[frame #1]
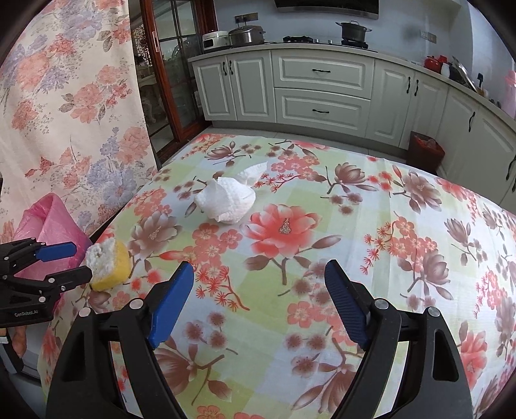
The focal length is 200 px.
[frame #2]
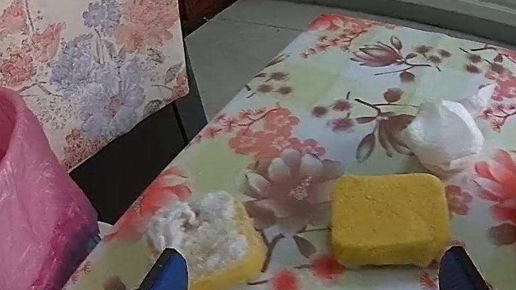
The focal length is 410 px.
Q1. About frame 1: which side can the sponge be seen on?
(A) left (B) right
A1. A

